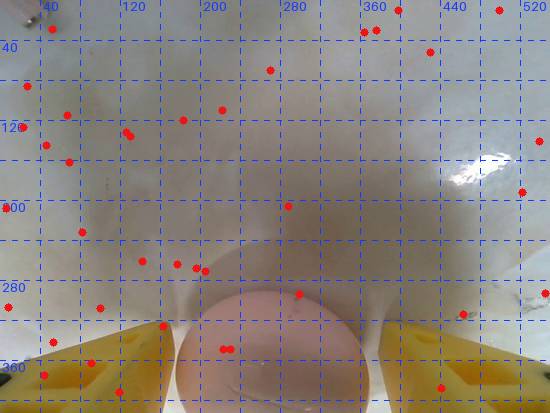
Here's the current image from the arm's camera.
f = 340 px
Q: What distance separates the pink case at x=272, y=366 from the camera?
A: About 3.1 in.
